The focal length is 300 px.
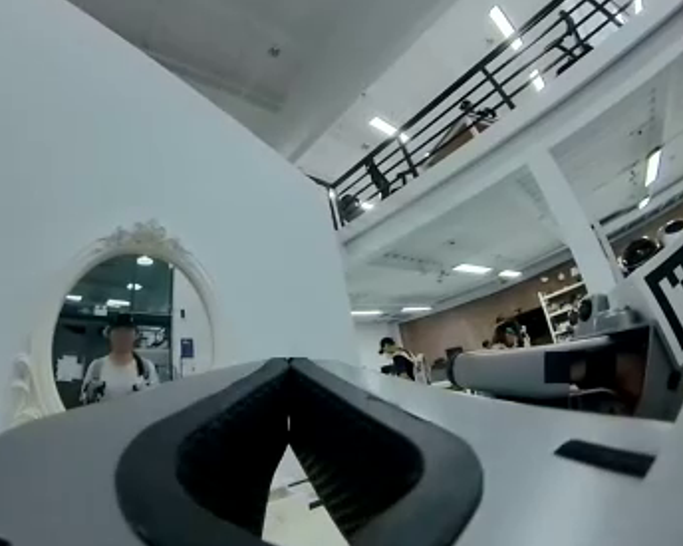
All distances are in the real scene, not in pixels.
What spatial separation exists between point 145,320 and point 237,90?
463.2 centimetres

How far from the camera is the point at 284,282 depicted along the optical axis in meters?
1.158

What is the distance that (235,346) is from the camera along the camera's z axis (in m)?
0.916

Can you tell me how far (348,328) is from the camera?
4.359 feet

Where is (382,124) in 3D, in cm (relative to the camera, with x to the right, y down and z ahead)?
(80.2, -261.2, 494.2)

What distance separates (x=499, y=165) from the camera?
2.672 m

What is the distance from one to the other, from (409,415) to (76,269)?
905mm

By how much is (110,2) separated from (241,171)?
410.0 centimetres

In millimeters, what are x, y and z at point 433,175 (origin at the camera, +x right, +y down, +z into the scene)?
(1047, -1039, 3195)

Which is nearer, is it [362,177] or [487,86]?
[487,86]

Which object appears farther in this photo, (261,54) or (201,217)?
(261,54)

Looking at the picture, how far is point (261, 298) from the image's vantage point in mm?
1050

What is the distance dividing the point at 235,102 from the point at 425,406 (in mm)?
5394

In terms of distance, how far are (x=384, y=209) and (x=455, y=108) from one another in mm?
1553

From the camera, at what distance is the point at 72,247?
0.638 m

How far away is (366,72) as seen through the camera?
4.062 metres

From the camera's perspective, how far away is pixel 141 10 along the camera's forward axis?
8.044 feet

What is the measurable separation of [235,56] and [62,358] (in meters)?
4.586

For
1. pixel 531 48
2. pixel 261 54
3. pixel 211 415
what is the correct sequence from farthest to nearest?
pixel 261 54, pixel 531 48, pixel 211 415

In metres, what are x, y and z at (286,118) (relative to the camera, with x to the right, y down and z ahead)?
(-0.922, -2.764, 4.809)

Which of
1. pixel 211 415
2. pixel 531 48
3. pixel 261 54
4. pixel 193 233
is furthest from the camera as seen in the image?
pixel 261 54

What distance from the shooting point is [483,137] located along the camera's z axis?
2694mm

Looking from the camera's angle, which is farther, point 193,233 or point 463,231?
point 463,231
